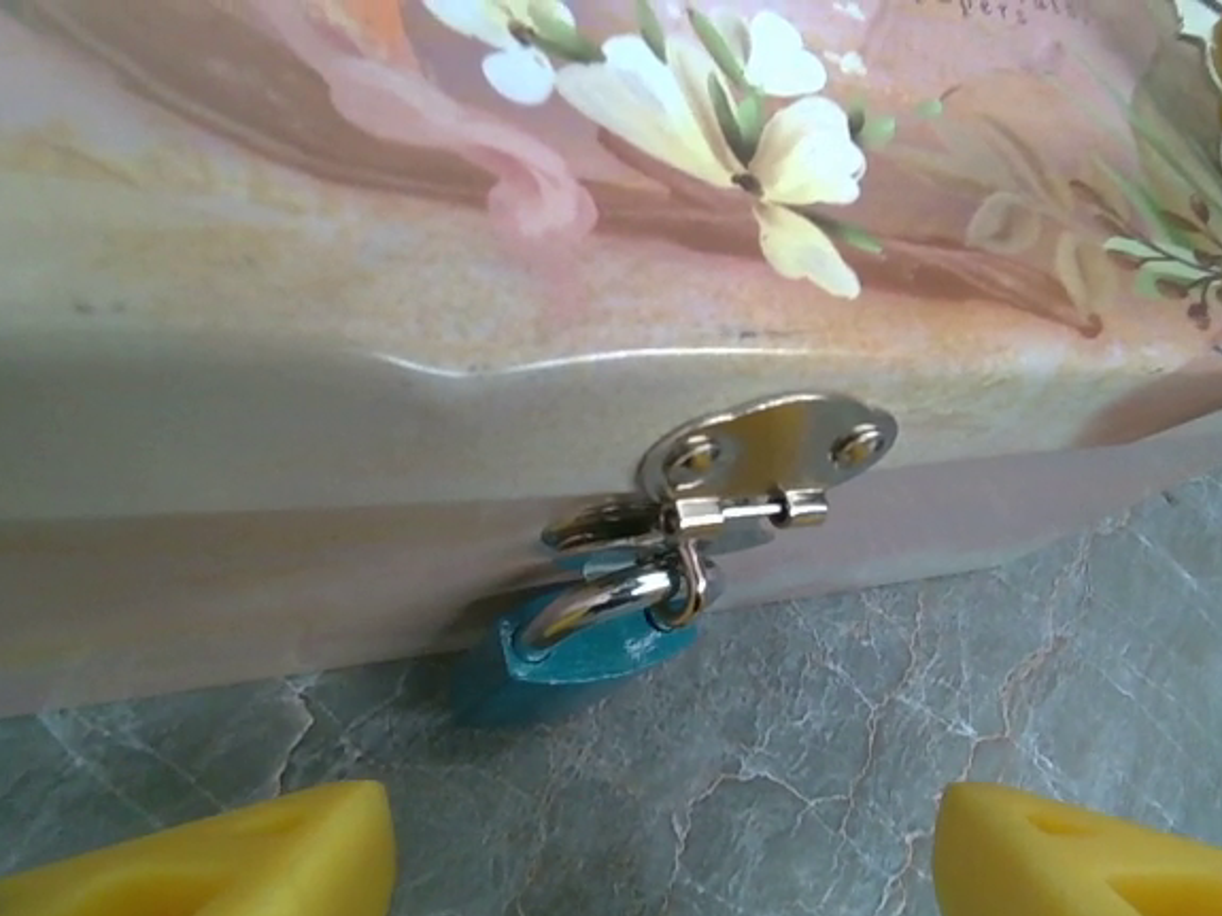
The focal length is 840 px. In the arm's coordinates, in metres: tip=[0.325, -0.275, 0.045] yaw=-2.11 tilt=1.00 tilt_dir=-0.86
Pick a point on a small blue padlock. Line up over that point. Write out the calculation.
Small blue padlock: pixel (562, 653)
Where the gripper would land: (565, 847)
Offset right in the picture ≈ -0.013 m
Offset up in the picture ≈ 0.018 m
Picture right, in the arm's axes = (cos(yaw), sin(yaw)) = (cos(-2.11), sin(-2.11)) = (-0.513, -0.858)
Picture up, in the arm's axes = (-sin(yaw), cos(yaw)) = (0.858, -0.513)
Move = offset right · picture right + offset up · picture up = -0.013 · (-0.513, -0.858) + 0.018 · (0.858, -0.513) = (0.022, 0.002) m
New position = tip + move = (0.325, -0.275) + (0.022, 0.002) = (0.347, -0.273) m
Length of the move = √(0.022² + 0.002²) = 0.022 m
Already lined up (within 0.02 m)? 0.022 ≥ 0.02, so no
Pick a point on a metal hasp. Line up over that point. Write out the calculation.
Metal hasp: pixel (759, 472)
Where the gripper would land: (565, 847)
Offset right in the picture ≈ -0.010 m (measured in the arm's xy plane; from this camera angle, the point appears right of the landing spot)
Offset up in the picture ≈ 0.022 m
Picture right, in the arm's axes = (cos(yaw), sin(yaw)) = (cos(-2.11), sin(-2.11)) = (-0.513, -0.858)
Picture up, in the arm's axes = (-sin(yaw), cos(yaw)) = (0.858, -0.513)
Move = offset right · picture right + offset up · picture up = -0.010 · (-0.513, -0.858) + 0.022 · (0.858, -0.513) = (0.024, -0.003) m
New position = tip + move = (0.325, -0.275) + (0.024, -0.003) = (0.349, -0.278) m
Length of the move = √(0.024² + (-0.003)²) = 0.024 m
Already lined up (within 0.02 m)? 0.024 ≥ 0.02, so no
